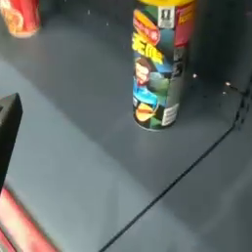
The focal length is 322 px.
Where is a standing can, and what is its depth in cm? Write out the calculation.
Position in the image: (158, 47)
Edges: (132, 46), (188, 46)
Apparent size = 188 - 132 = 56 px
Real size: about 6.7 cm
Depth = focal length * real size / apparent size = 322 * 6.7 / 56 = 38.5 cm
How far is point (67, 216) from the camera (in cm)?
37.9
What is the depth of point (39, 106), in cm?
49.3
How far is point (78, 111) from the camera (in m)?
0.49
